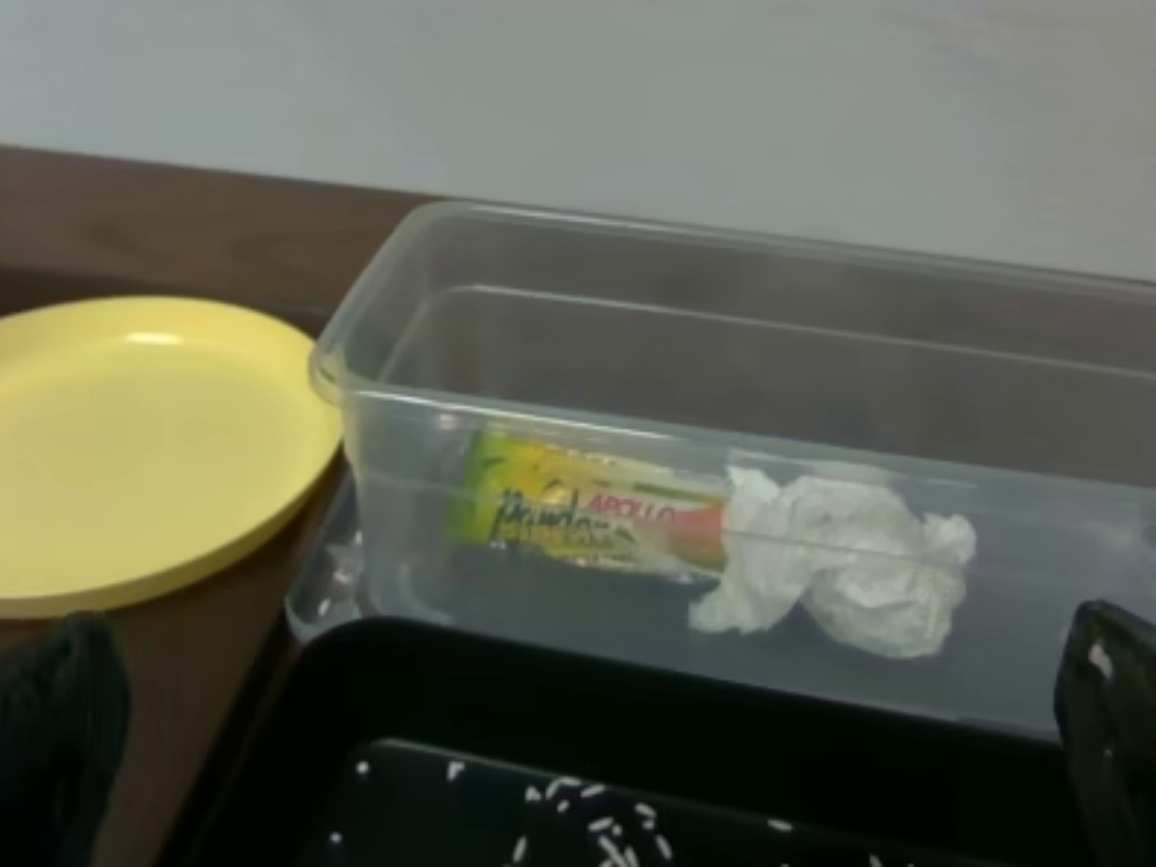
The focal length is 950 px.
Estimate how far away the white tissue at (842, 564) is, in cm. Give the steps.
Actual size ≈ 6.6 cm
Opposite edges: (725, 549), (965, 581)
Apparent size = √((965 - 725)² + (581 - 549)²) = 242 px
Depth = focal length · actual size / apparent size = 950 · 6.6 / 242 = 25.9 cm
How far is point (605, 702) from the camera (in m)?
0.26
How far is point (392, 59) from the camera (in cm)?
58.7
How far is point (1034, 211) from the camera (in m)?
0.59
